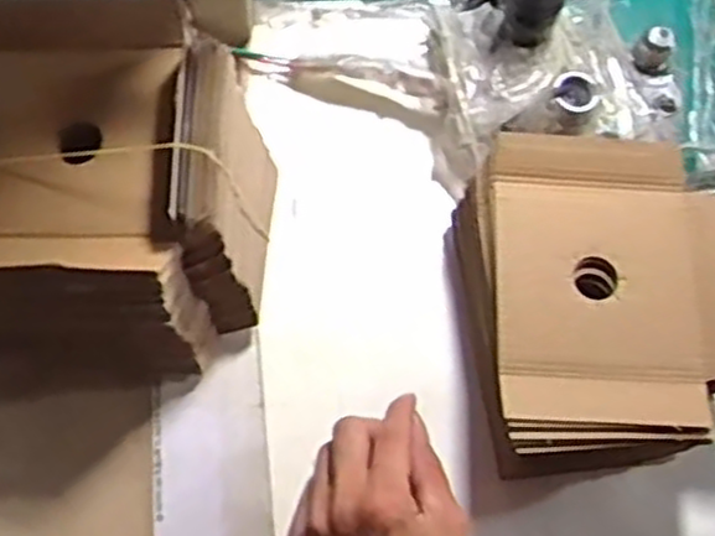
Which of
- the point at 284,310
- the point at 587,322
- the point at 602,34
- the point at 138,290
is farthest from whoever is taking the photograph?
the point at 602,34

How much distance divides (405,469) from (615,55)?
0.338m

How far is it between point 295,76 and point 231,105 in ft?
0.432

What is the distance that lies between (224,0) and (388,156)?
15.4 cm

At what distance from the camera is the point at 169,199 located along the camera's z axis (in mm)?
444

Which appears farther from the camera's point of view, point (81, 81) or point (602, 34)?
point (602, 34)

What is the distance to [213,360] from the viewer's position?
0.557 m

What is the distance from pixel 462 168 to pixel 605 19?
6.73 inches

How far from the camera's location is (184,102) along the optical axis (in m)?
0.460

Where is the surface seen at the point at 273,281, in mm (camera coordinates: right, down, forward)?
(-54, 9, 577)

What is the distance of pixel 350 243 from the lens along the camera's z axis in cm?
60.5

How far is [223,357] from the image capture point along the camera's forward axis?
0.561 m

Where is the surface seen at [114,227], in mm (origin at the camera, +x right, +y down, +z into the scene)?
(-128, -22, 468)

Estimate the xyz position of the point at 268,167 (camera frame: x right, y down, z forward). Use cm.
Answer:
(-5.8, -6.5, 57.7)

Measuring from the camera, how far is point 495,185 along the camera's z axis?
1.784ft

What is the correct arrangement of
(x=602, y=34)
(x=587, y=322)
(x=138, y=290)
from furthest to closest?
1. (x=602, y=34)
2. (x=587, y=322)
3. (x=138, y=290)

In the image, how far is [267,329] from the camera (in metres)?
0.569

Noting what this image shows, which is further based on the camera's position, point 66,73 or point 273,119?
point 273,119

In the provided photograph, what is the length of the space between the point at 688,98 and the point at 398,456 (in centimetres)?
34.6

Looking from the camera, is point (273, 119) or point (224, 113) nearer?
point (224, 113)

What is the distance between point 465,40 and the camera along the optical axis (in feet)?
2.046

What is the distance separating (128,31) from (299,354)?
8.68 inches

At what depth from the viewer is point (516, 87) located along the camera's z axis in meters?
0.599
